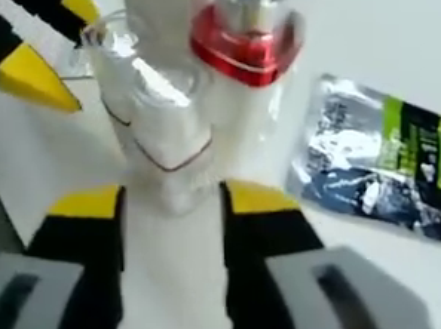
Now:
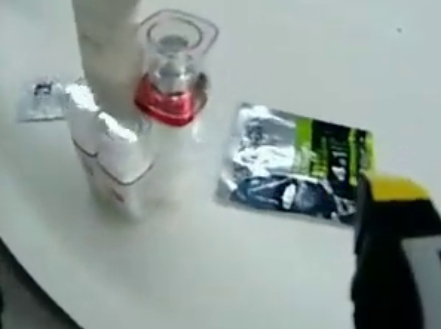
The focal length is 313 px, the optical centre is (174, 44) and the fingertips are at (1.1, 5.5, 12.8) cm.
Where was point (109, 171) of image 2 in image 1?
[145, 148]
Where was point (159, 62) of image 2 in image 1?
out of view
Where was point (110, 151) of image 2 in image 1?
[147, 120]
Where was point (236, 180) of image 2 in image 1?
[310, 171]
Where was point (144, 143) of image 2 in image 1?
[200, 108]
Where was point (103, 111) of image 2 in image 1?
[138, 58]
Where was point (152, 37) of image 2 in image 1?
out of view
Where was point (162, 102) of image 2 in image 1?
[234, 46]
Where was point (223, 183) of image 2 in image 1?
[294, 173]
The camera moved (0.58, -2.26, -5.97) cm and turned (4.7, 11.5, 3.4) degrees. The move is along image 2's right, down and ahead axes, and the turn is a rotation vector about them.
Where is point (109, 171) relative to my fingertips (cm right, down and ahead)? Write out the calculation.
In image 1: (145, 148)
Lens distortion: too large to triangulate
Depth ~ 17.8 cm
Right of the camera ~ -4.0 cm
Down from the camera ~ 7.8 cm
From the fingertips = (right, down, depth) - fingertips = (-4.0, 7.8, 17.8) - (1.1, 5.5, 12.8) = (-5.1, 2.3, 5.0) cm
Between the fingers? no
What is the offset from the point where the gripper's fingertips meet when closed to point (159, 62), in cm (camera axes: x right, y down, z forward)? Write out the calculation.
In image 1: out of view, so can't triangulate
Depth ~ 16.1 cm
Right of the camera = (x - centre x) * depth / focal length = (159 - 174) * 16.1 / 313 = -0.8 cm
Down from the camera = (y - centre y) * depth / focal length = (62 - 44) * 16.1 / 313 = 0.9 cm
From the fingertips = (right, down, depth) - fingertips = (-0.8, 0.9, 16.1) - (1.1, 5.5, 12.8) = (-1.9, -4.6, 3.3) cm
Between the fingers? no
